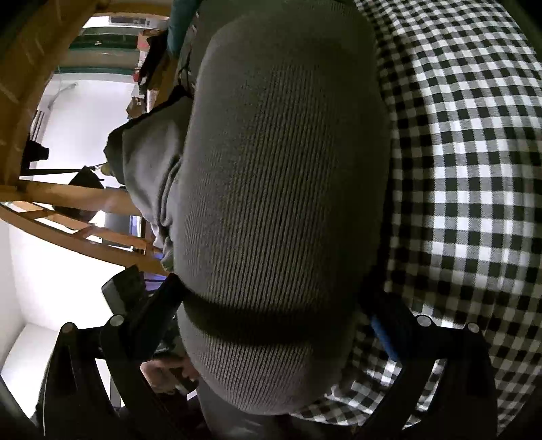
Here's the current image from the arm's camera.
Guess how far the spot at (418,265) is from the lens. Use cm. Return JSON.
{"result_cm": 9.6}
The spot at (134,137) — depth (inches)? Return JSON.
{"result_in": 18.8}
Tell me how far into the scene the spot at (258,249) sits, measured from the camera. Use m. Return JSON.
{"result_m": 0.084}
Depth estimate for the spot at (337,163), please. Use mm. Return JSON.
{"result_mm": 82}
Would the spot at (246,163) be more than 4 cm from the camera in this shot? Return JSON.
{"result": true}
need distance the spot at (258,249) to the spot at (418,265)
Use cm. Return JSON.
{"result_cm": 9.1}
